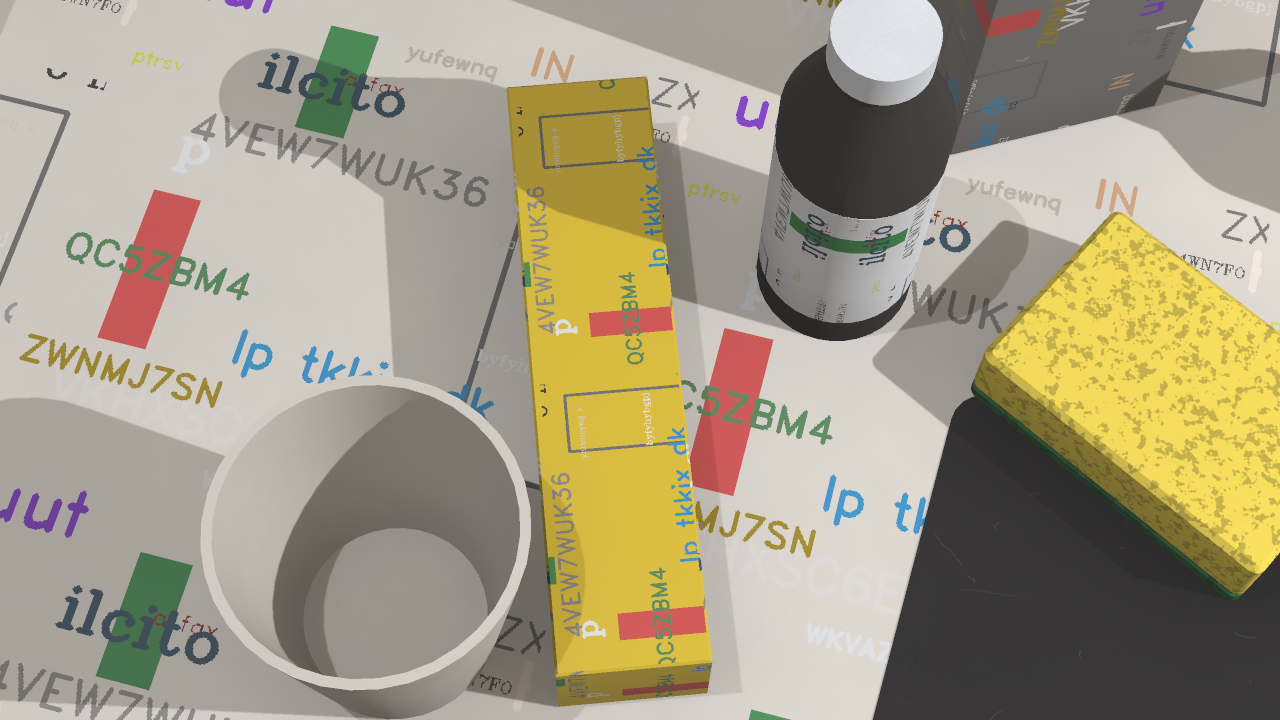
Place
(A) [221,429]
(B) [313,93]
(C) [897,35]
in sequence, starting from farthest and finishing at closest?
(B) [313,93]
(A) [221,429]
(C) [897,35]

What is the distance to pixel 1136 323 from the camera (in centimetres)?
68.4

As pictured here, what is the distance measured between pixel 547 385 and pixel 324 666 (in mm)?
109

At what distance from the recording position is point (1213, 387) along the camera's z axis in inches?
26.61

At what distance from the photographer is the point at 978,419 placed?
0.705 metres

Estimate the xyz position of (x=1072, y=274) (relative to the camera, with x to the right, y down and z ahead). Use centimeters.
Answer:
(13.6, -2.7, 69.0)

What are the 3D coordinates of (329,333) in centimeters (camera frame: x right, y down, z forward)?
(-10.1, -0.9, 71.4)

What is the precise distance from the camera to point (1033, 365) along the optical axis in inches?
26.70

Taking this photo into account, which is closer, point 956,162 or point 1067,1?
point 1067,1

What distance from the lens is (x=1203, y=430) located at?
671 mm

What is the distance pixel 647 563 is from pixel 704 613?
22 mm

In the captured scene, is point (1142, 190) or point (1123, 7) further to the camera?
point (1142, 190)

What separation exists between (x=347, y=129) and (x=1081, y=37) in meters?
0.244

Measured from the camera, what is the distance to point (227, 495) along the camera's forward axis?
1.978ft

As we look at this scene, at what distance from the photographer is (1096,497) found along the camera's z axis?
0.695m

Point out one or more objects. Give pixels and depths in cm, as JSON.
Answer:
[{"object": "bottle", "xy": [856, 170], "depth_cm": 61.2}, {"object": "sponge", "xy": [1152, 399], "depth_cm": 67.4}]

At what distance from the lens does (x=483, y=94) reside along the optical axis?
2.455 feet

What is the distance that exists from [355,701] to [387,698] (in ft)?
0.048
